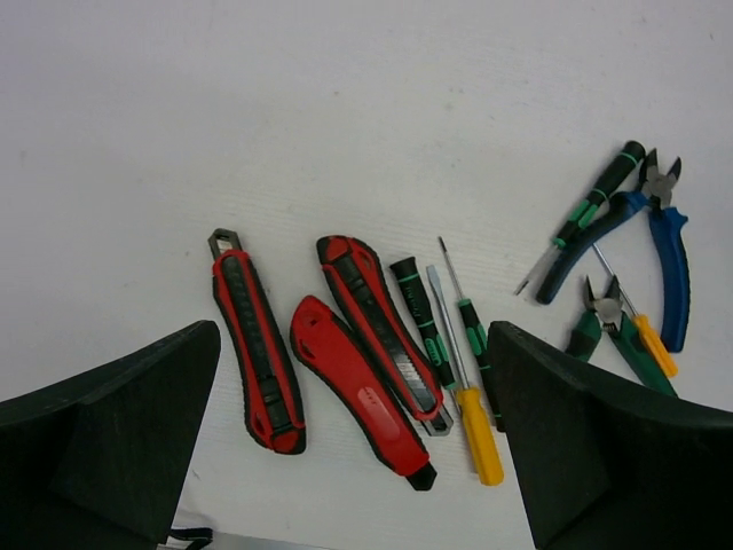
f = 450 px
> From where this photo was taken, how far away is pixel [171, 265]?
around 30.5 cm
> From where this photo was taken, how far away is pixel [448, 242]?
around 32.7 cm
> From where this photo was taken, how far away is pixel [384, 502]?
around 31.1 cm
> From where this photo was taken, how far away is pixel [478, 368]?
around 32.4 cm
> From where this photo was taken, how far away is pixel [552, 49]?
around 34.6 cm
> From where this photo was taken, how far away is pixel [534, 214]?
around 33.6 cm
